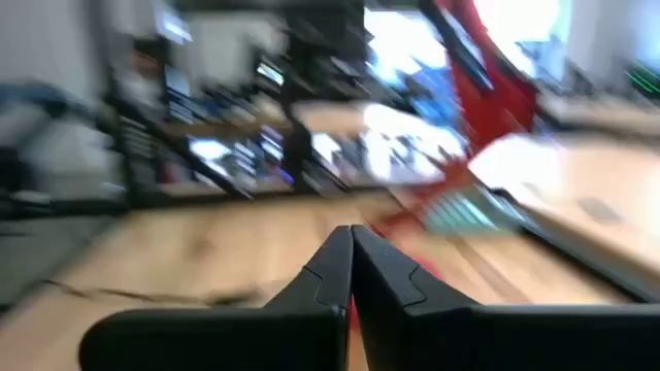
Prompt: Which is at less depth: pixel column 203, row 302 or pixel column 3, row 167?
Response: pixel column 203, row 302

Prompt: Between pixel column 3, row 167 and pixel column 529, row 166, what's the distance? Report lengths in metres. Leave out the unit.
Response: 1.352

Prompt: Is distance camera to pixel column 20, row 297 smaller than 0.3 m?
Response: no

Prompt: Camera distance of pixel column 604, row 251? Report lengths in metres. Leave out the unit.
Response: 0.508

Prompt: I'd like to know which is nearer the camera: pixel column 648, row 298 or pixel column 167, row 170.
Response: pixel column 648, row 298

